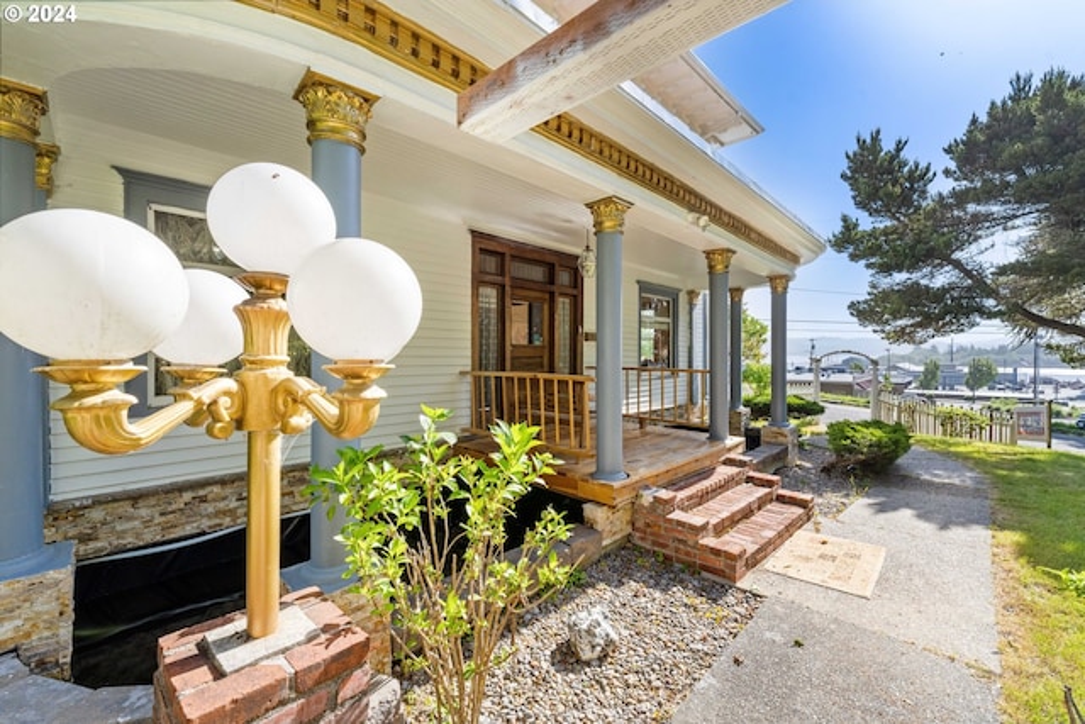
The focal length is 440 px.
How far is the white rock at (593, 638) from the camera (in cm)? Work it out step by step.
Endpoints: (576, 611), (603, 657)
True span ≈ 30.6 cm
Span in pixels = √((603 - 576)² + (657 - 611)²) = 53 px
Distance from the camera = focal length × true span / span in pixels = 440 × 30.6 / 53 = 254.0 cm
